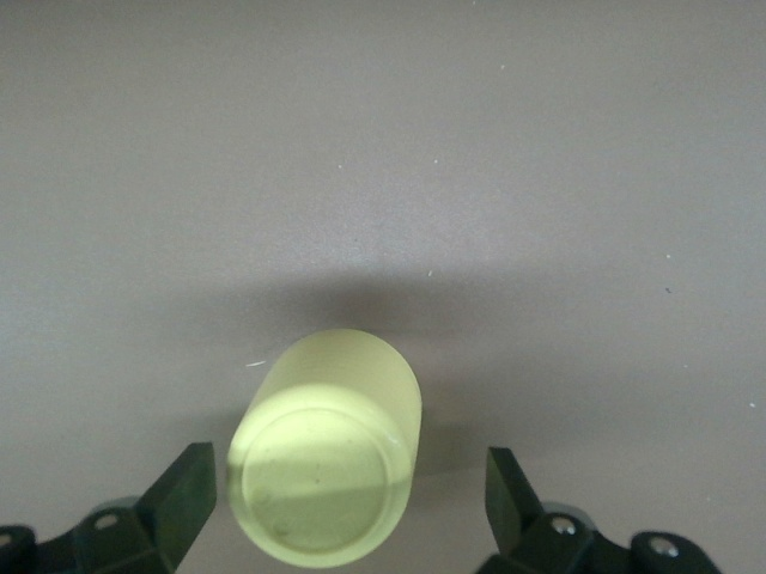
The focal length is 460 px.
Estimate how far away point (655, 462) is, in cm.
22.2
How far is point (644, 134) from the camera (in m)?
0.219
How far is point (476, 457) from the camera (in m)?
0.220
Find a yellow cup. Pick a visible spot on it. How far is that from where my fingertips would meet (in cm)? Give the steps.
Where the fingertips would meet: at (355, 457), depth ~ 16.4 cm
Yellow cup: at (323, 449), depth ~ 13.9 cm
Forward = object depth - fingertip depth = 13.9 - 16.4 = -2.5 cm
Right of the fingertips ~ -0.8 cm
Down from the fingertips ~ -1.2 cm
Straight-line distance = sqrt(forward**2 + right**2 + down**2) = sqrt((-2.5)**2 + (-0.8)**2 + (-1.2)**2) = 2.9 cm
